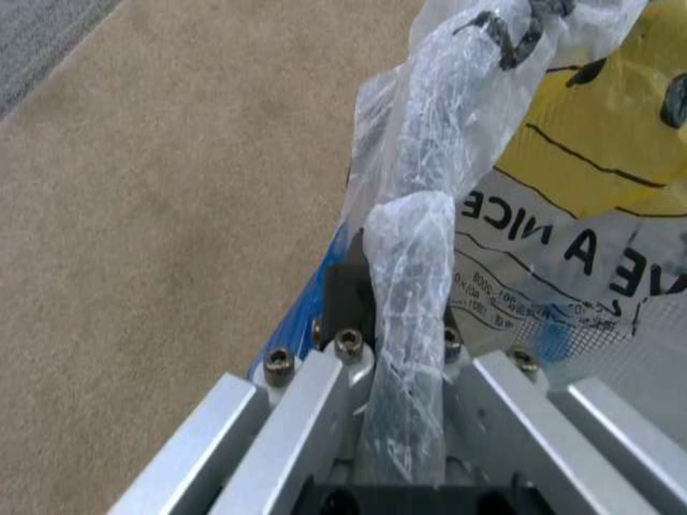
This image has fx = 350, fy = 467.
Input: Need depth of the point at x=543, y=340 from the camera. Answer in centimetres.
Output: Along the camera's viewing axis, the point at x=543, y=340 is 22.9 cm out.
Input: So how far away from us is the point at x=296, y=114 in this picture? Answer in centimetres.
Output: The z-distance from the camera to the point at x=296, y=114 is 51.2 cm.
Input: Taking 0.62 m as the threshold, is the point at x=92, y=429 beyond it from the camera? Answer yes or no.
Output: No.
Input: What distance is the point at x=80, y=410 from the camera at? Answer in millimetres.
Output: Looking through the camera, the point at x=80, y=410 is about 346 mm away.
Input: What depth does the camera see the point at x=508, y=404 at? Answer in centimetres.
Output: The estimated depth of the point at x=508, y=404 from the camera is 7.5 cm.
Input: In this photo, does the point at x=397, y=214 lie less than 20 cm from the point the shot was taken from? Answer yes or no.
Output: Yes.
